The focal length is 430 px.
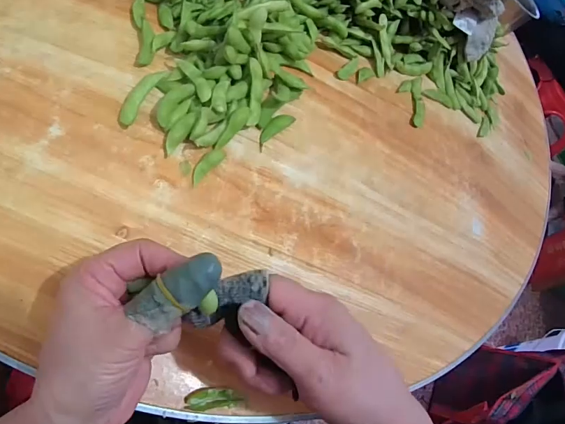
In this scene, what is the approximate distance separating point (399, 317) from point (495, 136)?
0.327 m

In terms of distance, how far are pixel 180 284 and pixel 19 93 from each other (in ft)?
0.697

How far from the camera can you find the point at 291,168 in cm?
36.3

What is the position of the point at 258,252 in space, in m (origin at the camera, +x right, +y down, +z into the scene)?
(-0.018, 0.030, 0.324)

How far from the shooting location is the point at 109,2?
342 millimetres

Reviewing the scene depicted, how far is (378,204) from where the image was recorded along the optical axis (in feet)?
1.302

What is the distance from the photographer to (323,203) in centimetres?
36.7

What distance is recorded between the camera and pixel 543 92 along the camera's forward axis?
1532mm

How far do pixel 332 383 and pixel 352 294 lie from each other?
15.3 centimetres

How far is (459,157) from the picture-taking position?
1.582ft

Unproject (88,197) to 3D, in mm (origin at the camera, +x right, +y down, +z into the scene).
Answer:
(-134, -11, 278)

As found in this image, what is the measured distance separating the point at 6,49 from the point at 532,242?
2.094 ft

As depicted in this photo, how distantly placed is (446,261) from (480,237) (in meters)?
0.072

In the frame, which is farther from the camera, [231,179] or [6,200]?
[231,179]

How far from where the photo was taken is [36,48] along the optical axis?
29.5 cm

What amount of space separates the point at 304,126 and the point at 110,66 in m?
0.176

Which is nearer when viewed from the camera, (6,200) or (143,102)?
(6,200)

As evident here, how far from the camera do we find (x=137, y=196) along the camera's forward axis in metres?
0.294

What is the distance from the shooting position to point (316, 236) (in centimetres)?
35.4

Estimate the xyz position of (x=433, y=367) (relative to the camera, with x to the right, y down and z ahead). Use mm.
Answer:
(153, 144, 381)
